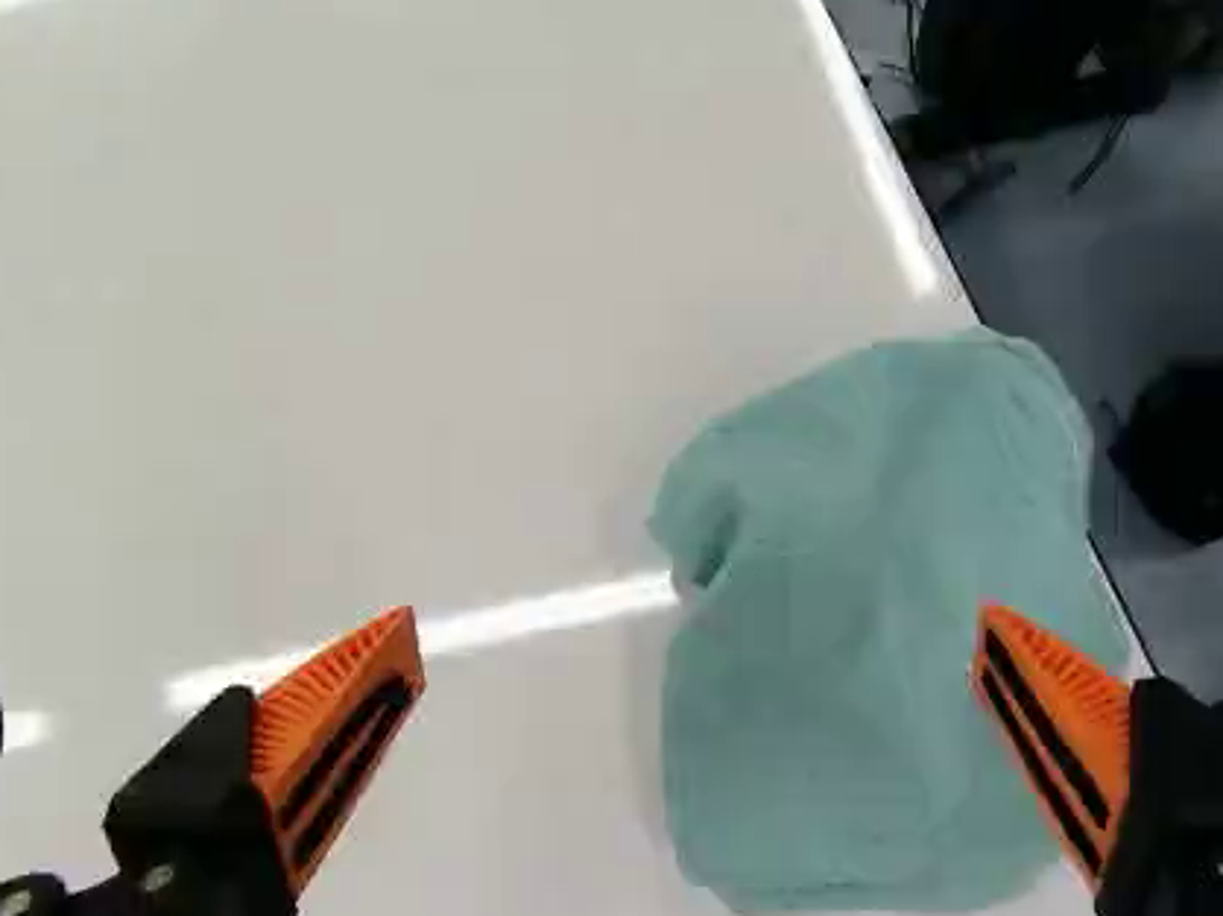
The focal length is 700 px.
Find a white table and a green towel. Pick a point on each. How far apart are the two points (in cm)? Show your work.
White table: at (314, 326), depth ≈ 34.7 cm
Green towel: at (852, 621), depth ≈ 21.1 cm
Gap in the image plane ≈ 26.3 cm
Depth gap = 34.7 - 21.1 = 13.6 cm
Distance = √(gap in the image plane² + depth gap²) = √(26.3² + 13.6²) = 29.6 cm
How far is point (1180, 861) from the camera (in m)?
0.107
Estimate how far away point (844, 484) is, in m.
0.210
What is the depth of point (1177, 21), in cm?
127.7
